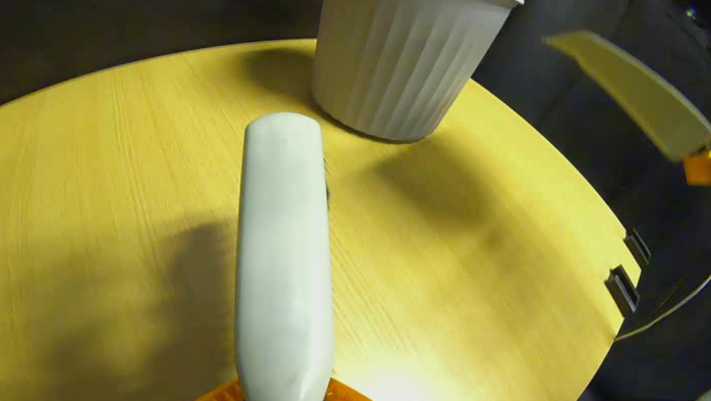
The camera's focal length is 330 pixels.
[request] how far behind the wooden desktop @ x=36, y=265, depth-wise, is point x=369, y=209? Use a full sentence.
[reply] In this image, point x=369, y=209 is behind the wooden desktop @ x=36, y=265 by roughly 0.132 m.
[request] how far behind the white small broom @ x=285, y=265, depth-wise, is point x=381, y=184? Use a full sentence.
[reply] In this image, point x=381, y=184 is behind the white small broom @ x=285, y=265 by roughly 0.195 m.
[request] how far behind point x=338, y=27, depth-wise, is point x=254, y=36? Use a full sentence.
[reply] In this image, point x=254, y=36 is behind point x=338, y=27 by roughly 0.139 m.
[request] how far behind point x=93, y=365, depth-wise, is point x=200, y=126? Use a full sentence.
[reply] In this image, point x=200, y=126 is behind point x=93, y=365 by roughly 0.146 m.
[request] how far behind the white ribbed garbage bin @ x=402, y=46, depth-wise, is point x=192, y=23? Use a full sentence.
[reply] In this image, point x=192, y=23 is behind the white ribbed garbage bin @ x=402, y=46 by roughly 0.073 m.
